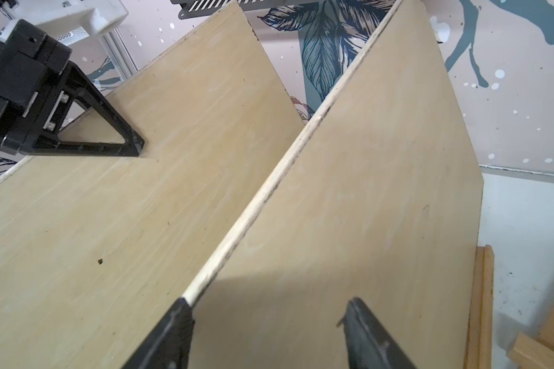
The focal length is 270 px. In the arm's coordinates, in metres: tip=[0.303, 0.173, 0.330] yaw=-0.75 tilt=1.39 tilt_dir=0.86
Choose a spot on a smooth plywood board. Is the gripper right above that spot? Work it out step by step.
Smooth plywood board: at (10, 320)
Going straight down, the gripper lands at: (291, 364)
Offset right in the image ≈ -0.201 m
Offset up in the image ≈ 0.041 m
Image right, in the arm's axes = (cos(yaw), sin(yaw)) = (cos(-0.75), sin(-0.75)) = (0.732, -0.682)
Image up, in the arm's axes = (-sin(yaw), cos(yaw)) = (0.682, 0.732)
Move = offset right * image right + offset up * image up = -0.201 * (0.732, -0.682) + 0.041 * (0.682, 0.732) = (-0.119, 0.167) m
Goal = tip + move = (0.303, 0.173) + (-0.119, 0.167) = (0.184, 0.340) m
Length of the move = sqrt((-0.119)^2 + 0.167^2) = 0.205 m
Lined up (within 0.02 m)? 0.205 >= 0.02, so no
